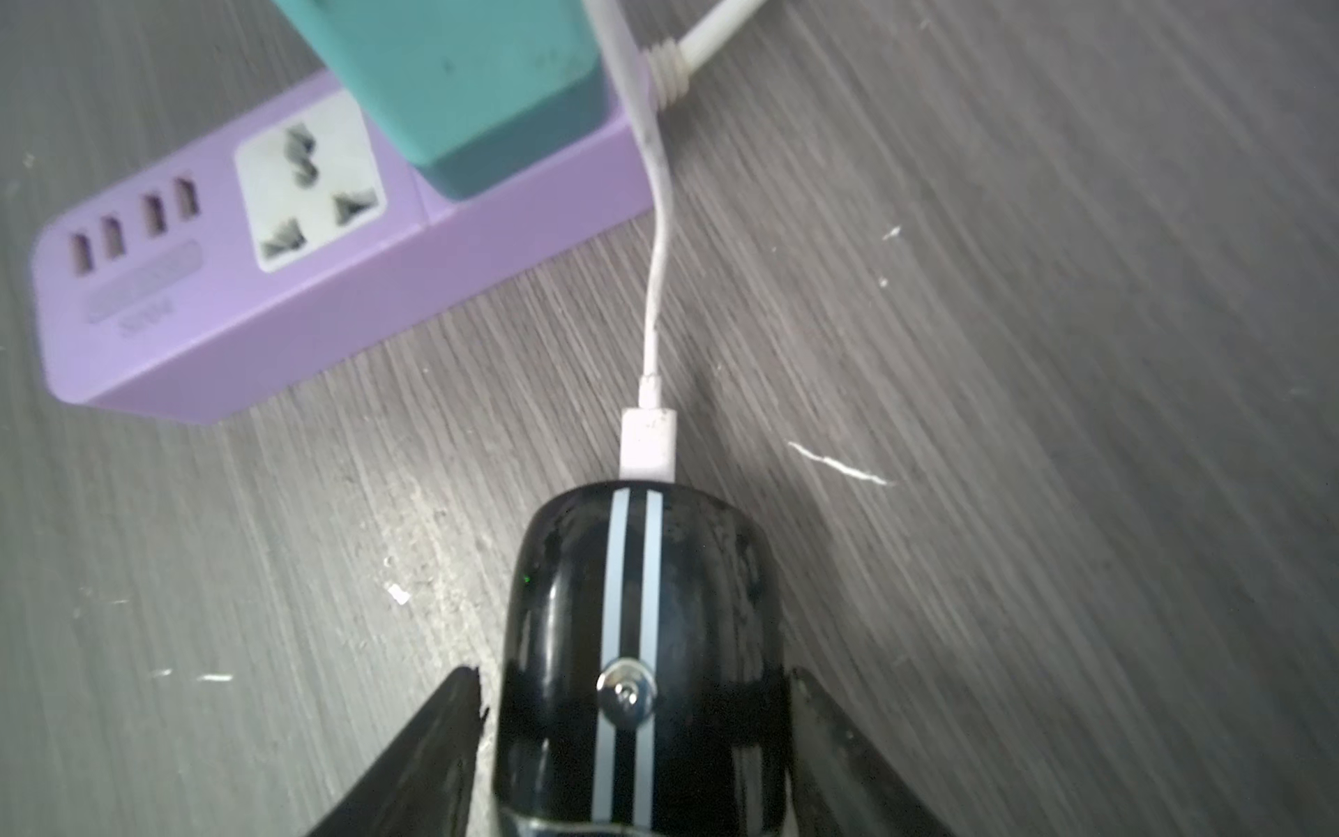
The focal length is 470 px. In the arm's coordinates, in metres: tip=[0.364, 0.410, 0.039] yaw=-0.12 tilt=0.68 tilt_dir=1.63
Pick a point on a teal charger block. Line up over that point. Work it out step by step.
Teal charger block: at (476, 79)
Spot straight below the gripper: (651, 688)
Error right in the picture ≈ -0.026 m
Error up in the picture ≈ 0.100 m
Picture right, in the arm's axes = (cos(yaw), sin(yaw)) = (cos(-0.12), sin(-0.12)) = (0.993, -0.120)
Picture up, in the arm's axes = (-sin(yaw), cos(yaw)) = (0.120, 0.993)
Move = error right × picture right + error up × picture up = -0.026 × (0.993, -0.120) + 0.100 × (0.120, 0.993) = (-0.014, 0.102) m
New position = tip + move = (0.364, 0.410) + (-0.014, 0.102) = (0.350, 0.512) m
Distance to move = √((-0.014)² + 0.102²) = 0.103 m
Lined up before moving (within 0.02 m)? 0.103 ≥ 0.02, so no
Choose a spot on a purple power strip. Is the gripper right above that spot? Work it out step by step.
Purple power strip: at (174, 333)
Spot straight below the gripper: (651, 688)
Error right in the picture ≈ -0.110 m
Error up in the picture ≈ 0.069 m
Picture right, in the arm's axes = (cos(yaw), sin(yaw)) = (cos(-0.12), sin(-0.12)) = (0.993, -0.120)
Picture up, in the arm's axes = (-sin(yaw), cos(yaw)) = (0.120, 0.993)
Move = error right × picture right + error up × picture up = -0.110 × (0.993, -0.120) + 0.069 × (0.120, 0.993) = (-0.101, 0.082) m
New position = tip + move = (0.364, 0.410) + (-0.101, 0.082) = (0.263, 0.492) m
Distance to move = √((-0.101)² + 0.082²) = 0.130 m
Lined up (within 0.02 m)? 0.130 ≥ 0.02, so no
